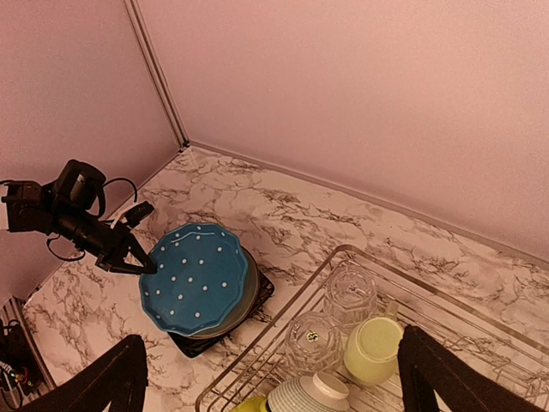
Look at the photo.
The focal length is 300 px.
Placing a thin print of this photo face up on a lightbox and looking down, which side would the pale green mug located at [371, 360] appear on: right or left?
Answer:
Right.
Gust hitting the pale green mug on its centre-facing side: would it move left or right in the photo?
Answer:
Right.
